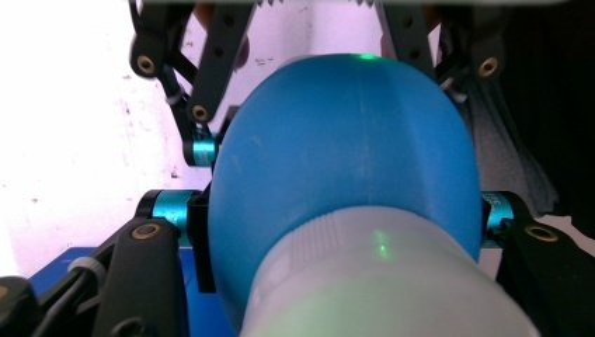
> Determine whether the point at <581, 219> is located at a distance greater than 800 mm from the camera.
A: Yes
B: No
B
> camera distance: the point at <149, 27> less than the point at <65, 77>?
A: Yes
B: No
A
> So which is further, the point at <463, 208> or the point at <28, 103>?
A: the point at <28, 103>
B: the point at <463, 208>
A
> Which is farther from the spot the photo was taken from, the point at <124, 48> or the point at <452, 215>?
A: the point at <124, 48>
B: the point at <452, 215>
A
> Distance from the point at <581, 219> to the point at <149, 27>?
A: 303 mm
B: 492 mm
B
